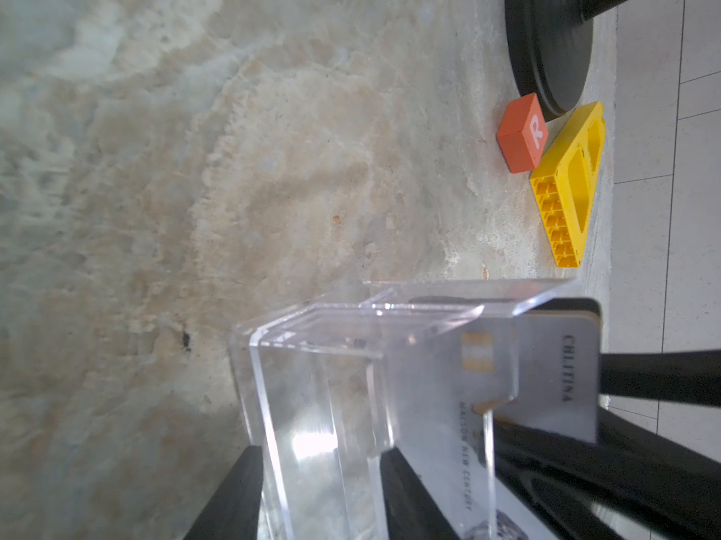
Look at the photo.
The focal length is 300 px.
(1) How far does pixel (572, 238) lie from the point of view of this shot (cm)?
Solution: About 28.2 centimetres
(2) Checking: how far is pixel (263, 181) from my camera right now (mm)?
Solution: About 95 millimetres
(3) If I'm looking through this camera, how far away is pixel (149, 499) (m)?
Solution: About 0.071 metres
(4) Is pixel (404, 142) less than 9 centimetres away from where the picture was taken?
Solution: No
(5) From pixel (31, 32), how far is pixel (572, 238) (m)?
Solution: About 0.333 metres
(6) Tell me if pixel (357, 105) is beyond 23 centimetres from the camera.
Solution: No
